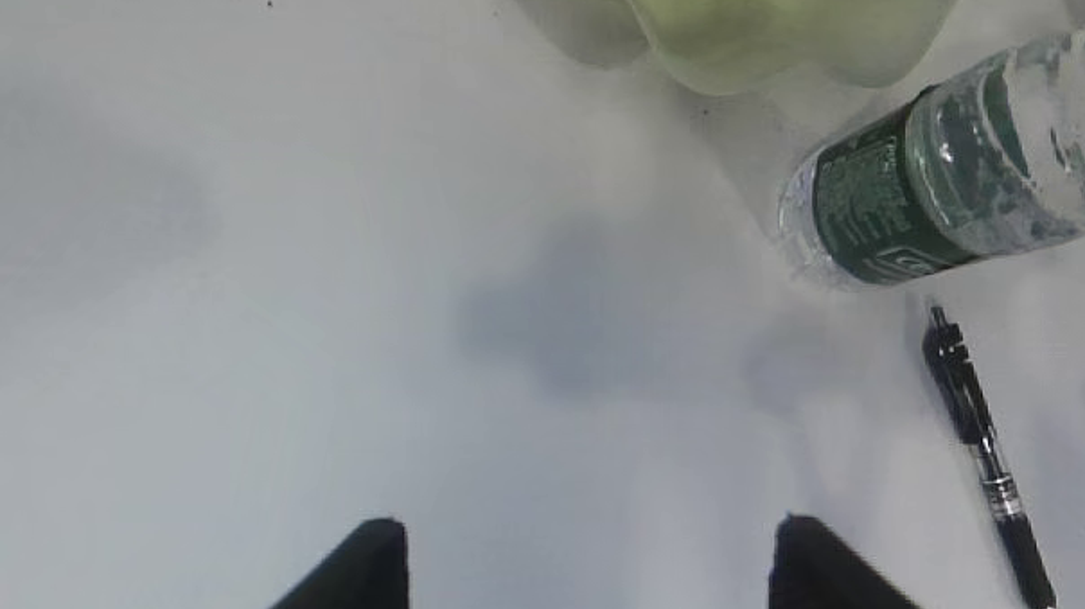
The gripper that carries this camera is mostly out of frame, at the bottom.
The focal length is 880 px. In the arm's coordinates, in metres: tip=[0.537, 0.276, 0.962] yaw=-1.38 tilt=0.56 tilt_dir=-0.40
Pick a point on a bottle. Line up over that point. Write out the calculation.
Bottle: pixel (1019, 155)
Spot straight below the gripper: (400, 492)
Gap right in the image ≈ 0.155 m
Gap up in the image ≈ 0.099 m
Image right, in the arm's axes = (cos(yaw), sin(yaw)) = (cos(-1.38), sin(-1.38)) = (0.190, -0.982)
Image up, in the arm's axes = (-sin(yaw), cos(yaw)) = (0.982, 0.190)
Move = gap right × image right + gap up × image up = 0.155 × (0.190, -0.982) + 0.099 × (0.982, 0.190) = (0.127, -0.133) m
New position = tip + move = (0.537, 0.276) + (0.127, -0.133) = (0.664, 0.143) m
Distance to move = √(0.127² + (-0.133)²) = 0.184 m
Already lined up (within 0.02 m)? 0.184 ≥ 0.02, so no
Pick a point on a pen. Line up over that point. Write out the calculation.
Pen: pixel (947, 360)
Spot straight below the gripper: (400, 492)
Gap right in the image ≈ 0.220 m
Gap up in the image ≈ 0.051 m
Image right, in the arm's axes = (cos(yaw), sin(yaw)) = (cos(-1.38), sin(-1.38)) = (0.190, -0.982)
Image up, in the arm's axes = (-sin(yaw), cos(yaw)) = (0.982, 0.190)
Move = gap right × image right + gap up × image up = 0.220 × (0.190, -0.982) + 0.051 × (0.982, 0.190) = (0.092, -0.206) m
New position = tip + move = (0.537, 0.276) + (0.092, -0.206) = (0.629, 0.070) m
Distance to move = √(0.092² + (-0.206)²) = 0.226 m
Already lined up (within 0.02 m)? 0.226 ≥ 0.02, so no
